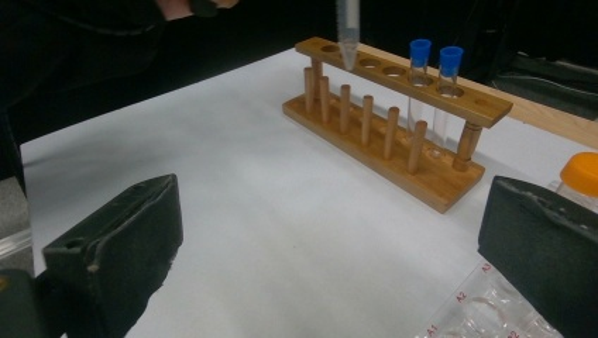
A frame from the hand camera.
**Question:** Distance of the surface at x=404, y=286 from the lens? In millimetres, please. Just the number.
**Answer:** 227

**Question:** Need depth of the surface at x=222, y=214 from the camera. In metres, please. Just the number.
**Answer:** 0.29

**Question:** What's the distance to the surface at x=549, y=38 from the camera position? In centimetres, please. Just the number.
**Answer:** 170

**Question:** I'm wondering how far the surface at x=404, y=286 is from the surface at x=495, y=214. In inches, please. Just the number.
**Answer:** 7

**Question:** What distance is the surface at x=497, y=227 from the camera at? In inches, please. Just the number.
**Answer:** 3

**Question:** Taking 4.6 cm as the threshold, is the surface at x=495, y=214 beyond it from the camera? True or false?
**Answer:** True.

